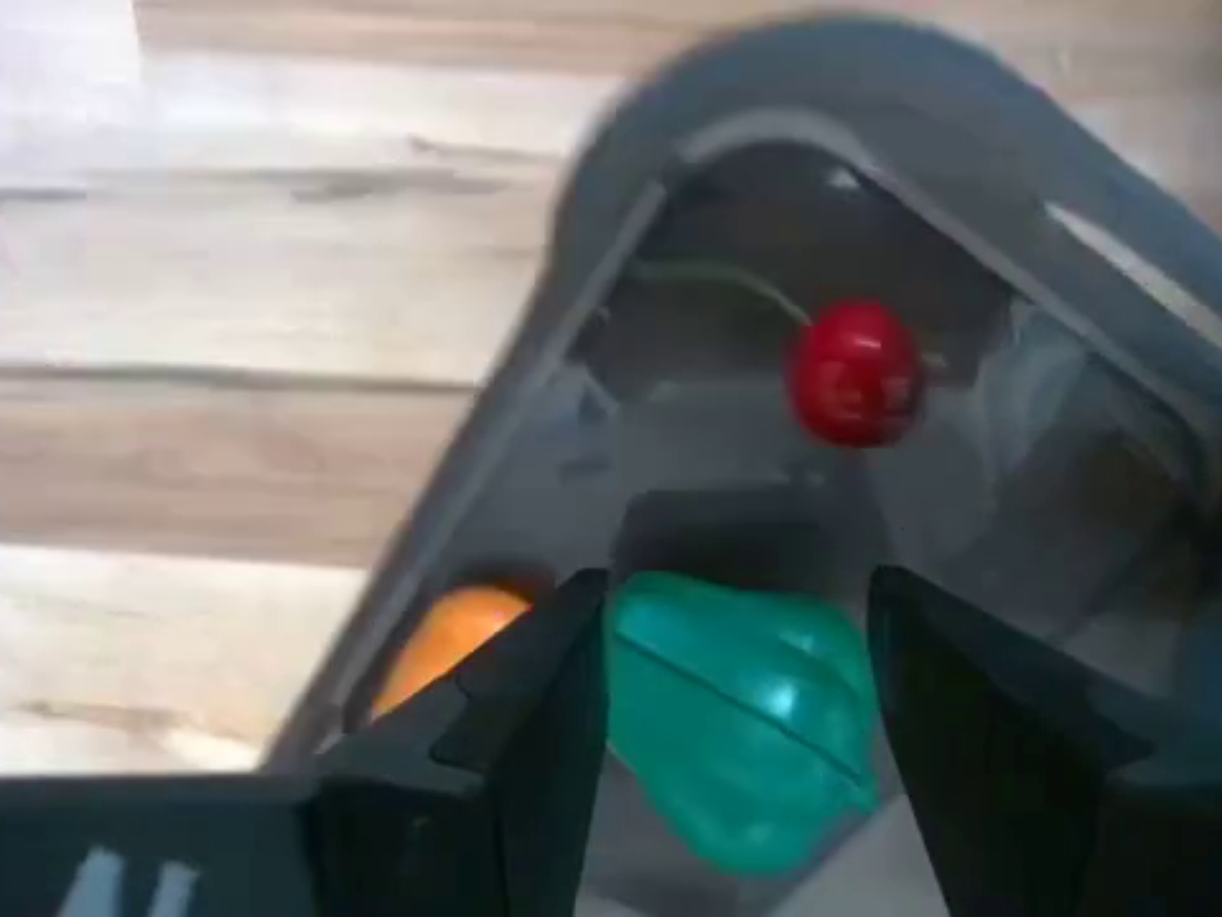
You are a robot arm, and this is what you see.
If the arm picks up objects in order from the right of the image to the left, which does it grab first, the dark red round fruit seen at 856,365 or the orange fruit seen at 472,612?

the dark red round fruit

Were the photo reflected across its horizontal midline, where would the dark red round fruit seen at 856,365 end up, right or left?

right

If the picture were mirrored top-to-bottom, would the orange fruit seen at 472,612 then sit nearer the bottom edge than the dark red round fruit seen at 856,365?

no

